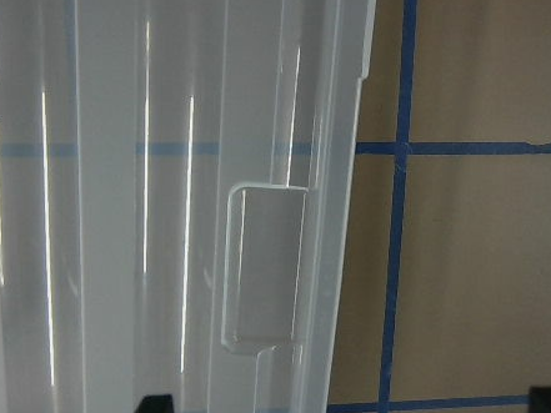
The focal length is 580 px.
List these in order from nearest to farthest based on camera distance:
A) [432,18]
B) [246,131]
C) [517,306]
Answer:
[246,131]
[432,18]
[517,306]

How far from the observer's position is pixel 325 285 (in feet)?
0.95

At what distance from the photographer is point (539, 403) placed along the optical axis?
0.449 feet

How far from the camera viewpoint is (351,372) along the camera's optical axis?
0.51 m

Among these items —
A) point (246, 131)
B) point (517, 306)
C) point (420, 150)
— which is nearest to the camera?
point (246, 131)

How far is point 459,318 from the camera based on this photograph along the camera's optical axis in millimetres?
502

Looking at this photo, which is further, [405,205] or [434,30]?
[405,205]

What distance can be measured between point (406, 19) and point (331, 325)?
0.835 ft

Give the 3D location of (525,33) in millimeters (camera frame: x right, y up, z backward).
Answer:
(192, 134, -431)

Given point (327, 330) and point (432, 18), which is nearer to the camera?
point (327, 330)

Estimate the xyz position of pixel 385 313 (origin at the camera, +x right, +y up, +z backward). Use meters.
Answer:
(0.095, -0.093, -0.498)

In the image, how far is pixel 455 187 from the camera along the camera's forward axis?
46.6 cm

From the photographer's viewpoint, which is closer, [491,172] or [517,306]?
[491,172]

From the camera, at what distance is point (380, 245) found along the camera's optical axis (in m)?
0.48

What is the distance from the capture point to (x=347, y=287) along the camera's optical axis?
0.49 meters

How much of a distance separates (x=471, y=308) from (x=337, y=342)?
121 millimetres

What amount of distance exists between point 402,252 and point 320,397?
20.8cm

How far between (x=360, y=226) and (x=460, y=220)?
85 mm

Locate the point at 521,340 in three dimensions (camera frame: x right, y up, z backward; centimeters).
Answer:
(22.2, -12.1, -51.2)

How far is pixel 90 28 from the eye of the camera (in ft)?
1.26

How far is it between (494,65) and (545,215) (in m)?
0.14

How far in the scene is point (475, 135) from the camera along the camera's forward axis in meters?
0.45
